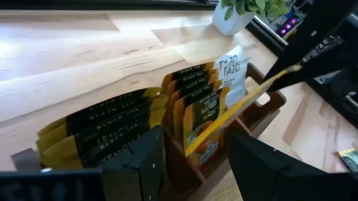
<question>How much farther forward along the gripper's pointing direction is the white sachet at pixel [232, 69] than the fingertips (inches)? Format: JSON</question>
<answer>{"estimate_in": 4.2}</answer>
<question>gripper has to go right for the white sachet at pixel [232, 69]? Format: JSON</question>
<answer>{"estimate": true}</answer>
